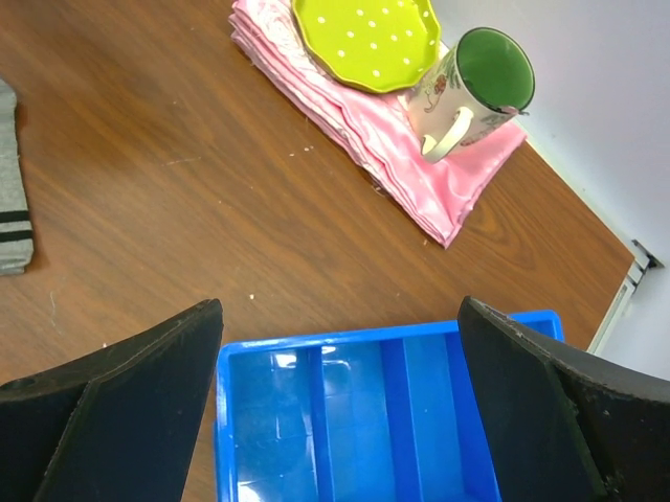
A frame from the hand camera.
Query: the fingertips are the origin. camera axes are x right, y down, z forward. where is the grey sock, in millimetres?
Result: (-294, -50, 217)
